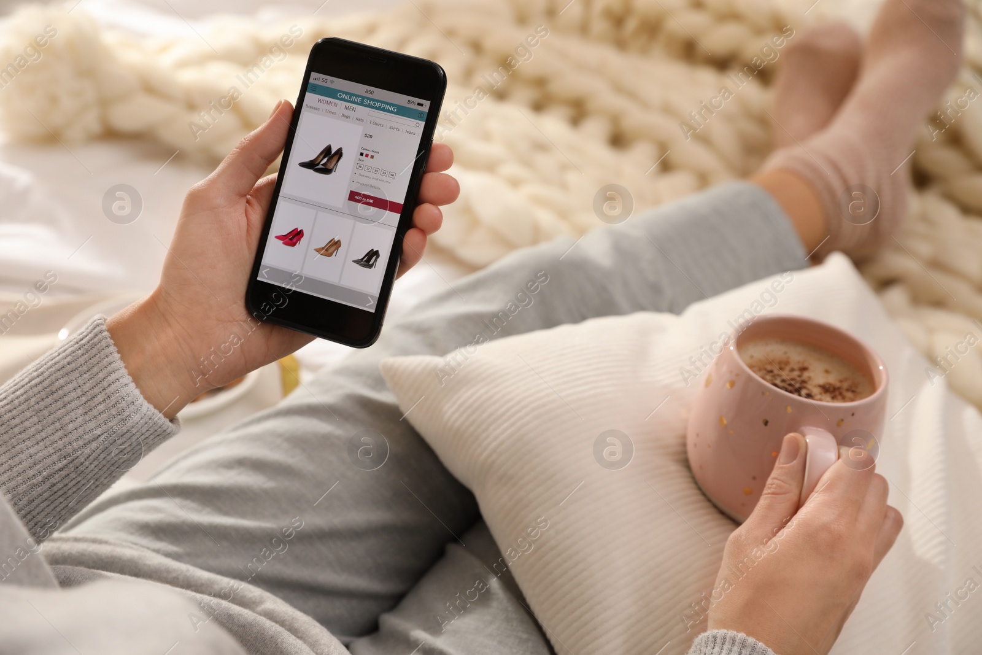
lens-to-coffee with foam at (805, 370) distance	40.0 cm.
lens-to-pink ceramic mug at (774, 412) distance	37.3 cm.
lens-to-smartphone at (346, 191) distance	45.2 cm.
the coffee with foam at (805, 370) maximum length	6.3 cm.
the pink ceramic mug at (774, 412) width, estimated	9.3 cm.
